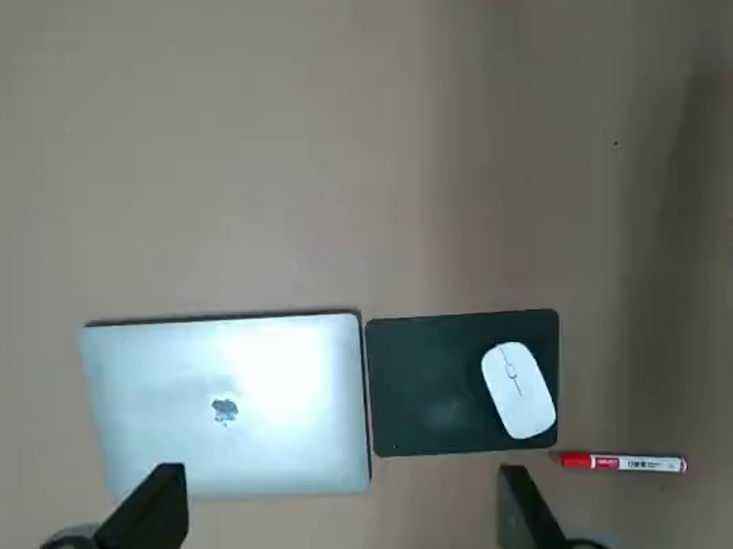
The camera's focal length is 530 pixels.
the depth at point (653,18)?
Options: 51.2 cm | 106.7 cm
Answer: 51.2 cm
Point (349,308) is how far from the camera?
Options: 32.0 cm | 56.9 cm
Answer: 56.9 cm
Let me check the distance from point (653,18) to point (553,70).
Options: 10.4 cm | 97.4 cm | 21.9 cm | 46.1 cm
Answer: 10.4 cm
